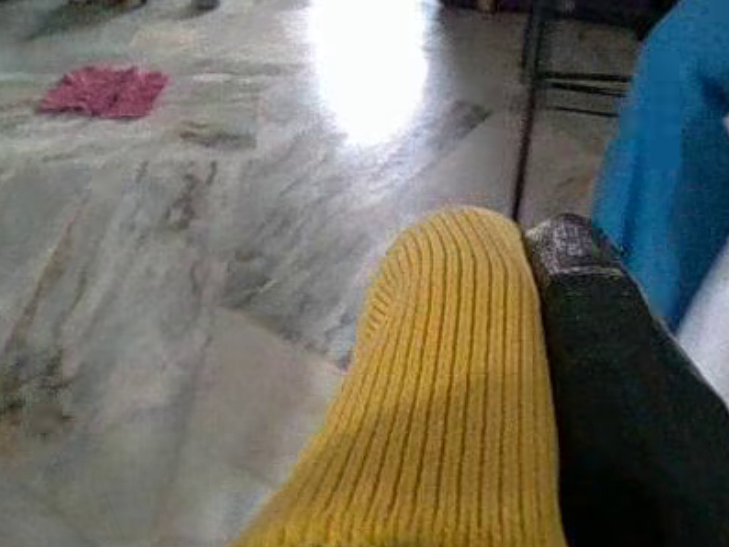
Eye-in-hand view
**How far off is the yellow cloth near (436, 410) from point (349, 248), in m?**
approx. 1.246 meters

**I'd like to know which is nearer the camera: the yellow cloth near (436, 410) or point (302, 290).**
the yellow cloth near (436, 410)

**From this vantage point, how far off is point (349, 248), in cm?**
approx. 130.7 centimeters

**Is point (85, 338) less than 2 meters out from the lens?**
yes

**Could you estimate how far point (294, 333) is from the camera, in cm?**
approx. 115.7 centimeters

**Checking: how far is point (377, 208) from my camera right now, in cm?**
approx. 139.4 centimeters

